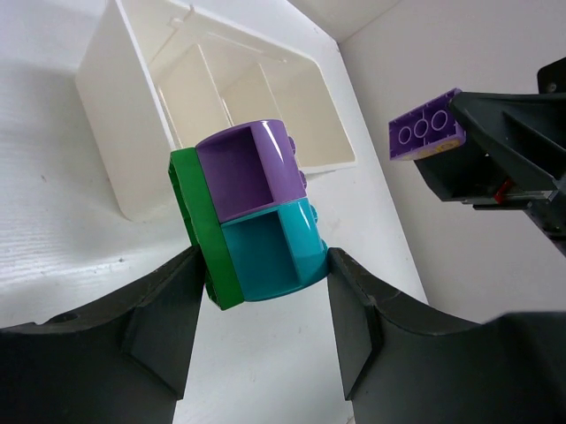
**Okay, how far behind the spot at (164, 170) does the spot at (492, 291) sit?**
About 49.1 cm further away.

**Say which is more distant from the camera: the spot at (233, 62) or the spot at (384, 187).**
Looks like the spot at (384, 187).

**What depth does the camera see the spot at (41, 255) at?**
Looks like 20.9 cm.

**I need to know which is nearer the camera, the spot at (440, 87) or the spot at (229, 84).**
The spot at (229, 84) is nearer the lens.

**What distance separates the spot at (492, 291) from the spot at (384, 187)?**
Roughly 30.3 cm.

